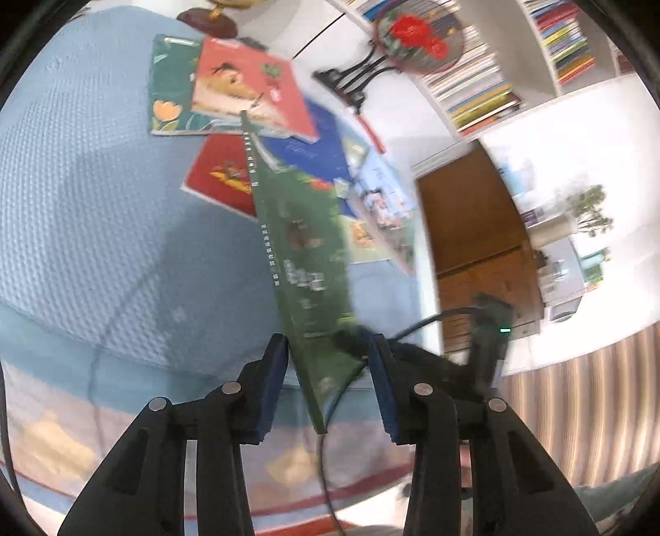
Find the difference in distance from the camera, pixel [526, 353] versus pixel [222, 202]. Answer in a sentence. Pixel [526, 353] is 40.7 inches farther back.
Find the difference in distance from the camera, pixel [397, 62] versus pixel [349, 482]. Answer in a sentence. Pixel [397, 62] is 8.0 inches farther back.
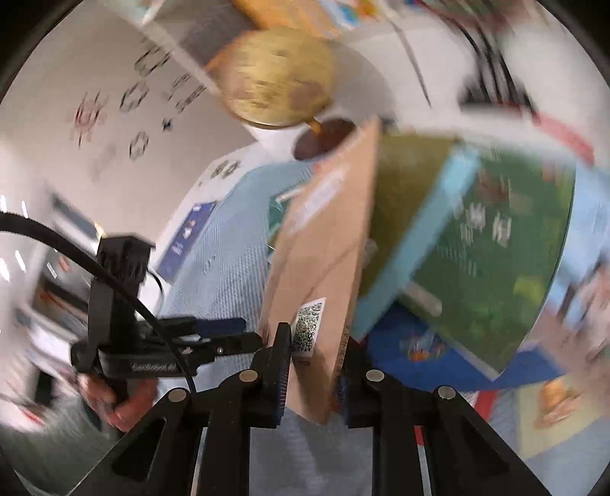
Find the difference in distance from the camera, pixel [120, 185] versus pixel [451, 268]. Answer in a sentence. Pixel [120, 185] is 37.9 inches farther back.
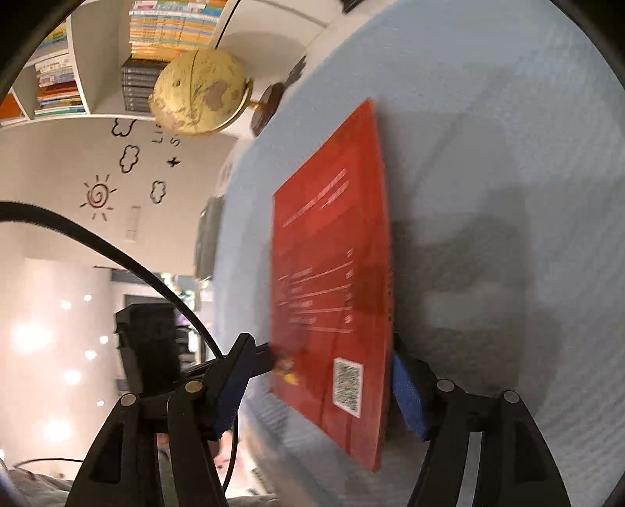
Find the difference in distance from the camera, pixel [394, 161] versus pixel [491, 330]. Answer in a sentence. Pixel [394, 161] is 2.0 inches farther back.
